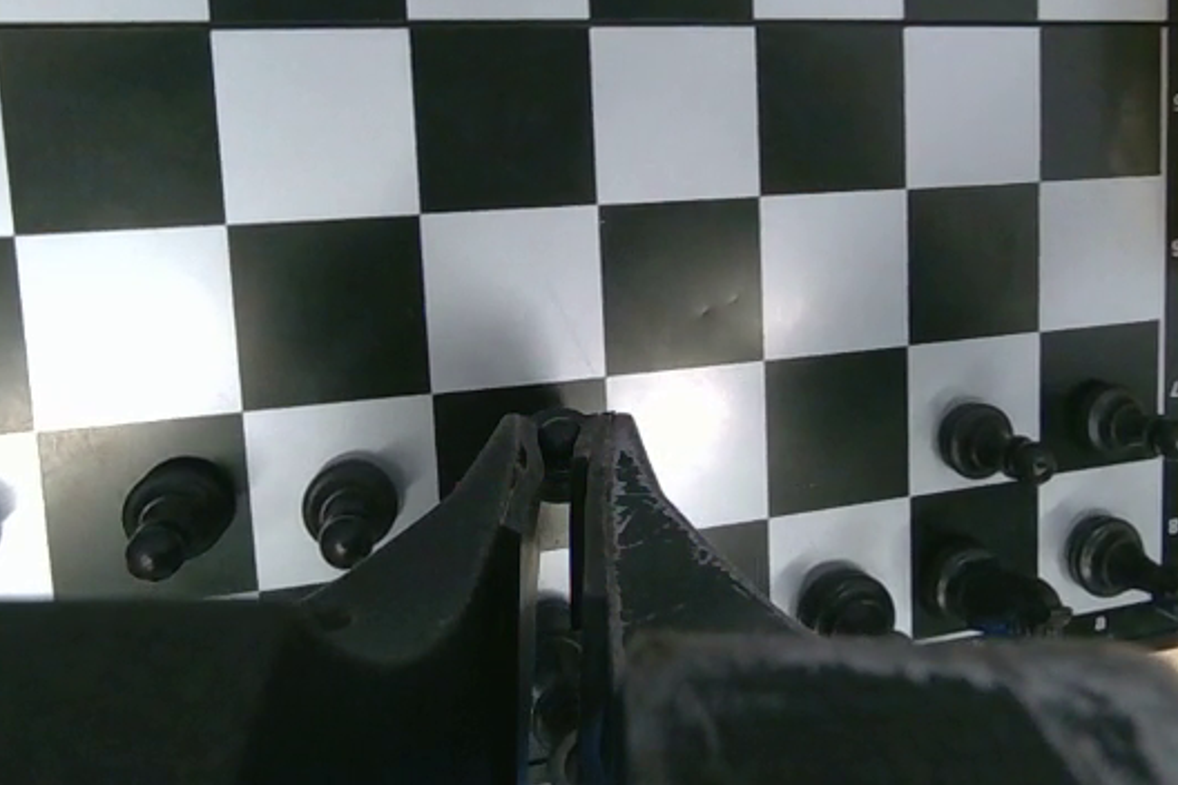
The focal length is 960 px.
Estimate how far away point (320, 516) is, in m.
0.159
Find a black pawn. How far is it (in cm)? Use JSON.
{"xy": [184, 500], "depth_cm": 15.3}
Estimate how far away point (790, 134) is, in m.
0.182
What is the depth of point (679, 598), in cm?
7.9
